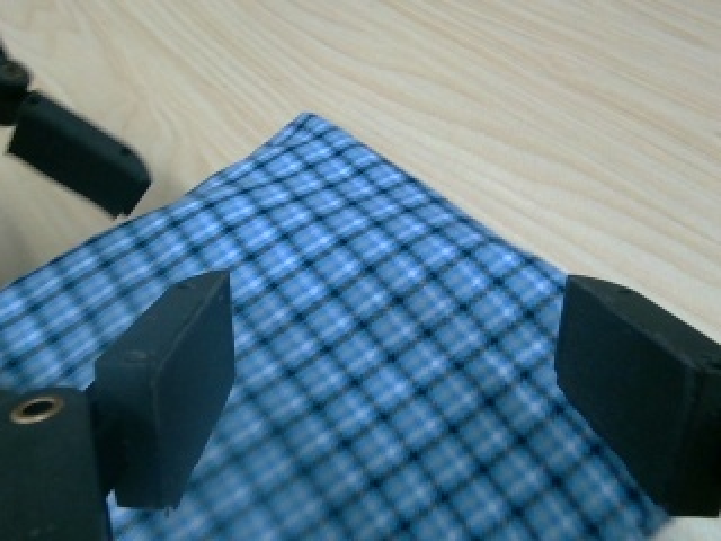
Q: depth of the spot at pixel (x=25, y=237)
Roughly is fine. Answer in a sentence.
A: From the lens, the spot at pixel (x=25, y=237) is about 0.20 metres away.
Q: What's the camera's distance to the cloth seen at (x=348, y=373)? Roughly is fine. Answer in a sentence.
A: The camera is separated from the cloth seen at (x=348, y=373) by 0.12 metres.
Q: The spot at pixel (x=28, y=312) — depth? Roughly is fine. Answer in a sentence.
A: The camera is separated from the spot at pixel (x=28, y=312) by 0.13 metres.
Q: State how much farther from the camera the spot at pixel (x=61, y=41) is than the spot at pixel (x=361, y=222). Roughly is fine. Answer in a sentence.
A: The spot at pixel (x=61, y=41) is more remote from the camera than the spot at pixel (x=361, y=222) by 0.14 metres.
Q: Estimate the camera's range to the spot at pixel (x=233, y=57). Roughly is fine. Answer in a sentence.
A: The estimated depth of the spot at pixel (x=233, y=57) from the camera is 0.26 metres.
Q: The spot at pixel (x=303, y=348) and the spot at pixel (x=566, y=140): which of them is farther from the lens? Answer in a sentence.
A: In terms of distance to the camera, between the spot at pixel (x=303, y=348) and the spot at pixel (x=566, y=140) the larger belongs to the spot at pixel (x=566, y=140).
Q: Distance from the cloth seen at (x=348, y=373) to the spot at pixel (x=361, y=222)? Roughly is fine. Answer in a sentence.
A: The direct distance between the spot at pixel (x=361, y=222) and the cloth seen at (x=348, y=373) works out to 0.04 metres.
